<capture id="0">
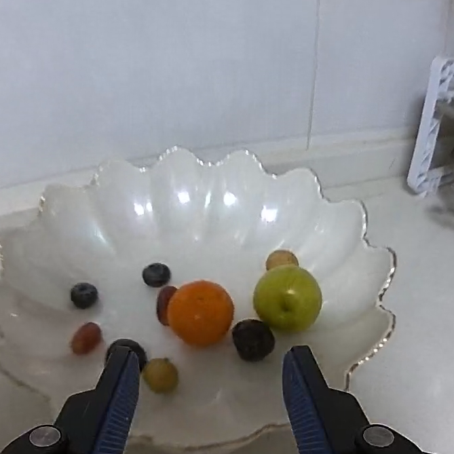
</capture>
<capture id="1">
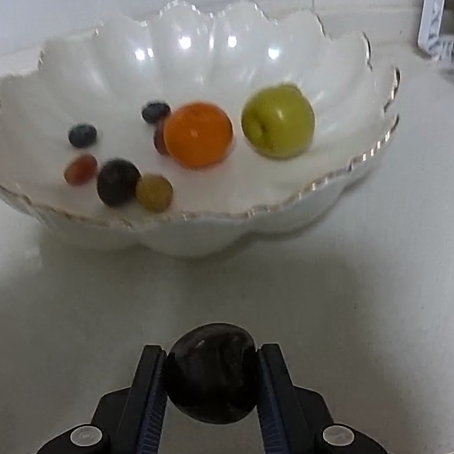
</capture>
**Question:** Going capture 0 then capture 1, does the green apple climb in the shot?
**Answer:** yes

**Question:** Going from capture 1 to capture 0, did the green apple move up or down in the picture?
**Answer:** down

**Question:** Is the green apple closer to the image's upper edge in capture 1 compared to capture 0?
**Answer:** yes

